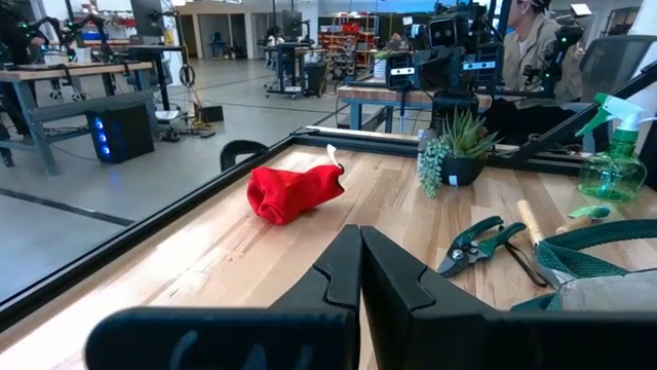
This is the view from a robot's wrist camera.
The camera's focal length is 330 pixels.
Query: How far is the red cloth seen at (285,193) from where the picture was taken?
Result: approx. 483 mm
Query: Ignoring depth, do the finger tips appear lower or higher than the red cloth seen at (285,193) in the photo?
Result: lower
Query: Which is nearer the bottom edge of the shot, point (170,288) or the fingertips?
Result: point (170,288)
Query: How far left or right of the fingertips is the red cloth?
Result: 76 mm to the left
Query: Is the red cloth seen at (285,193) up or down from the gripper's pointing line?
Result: down
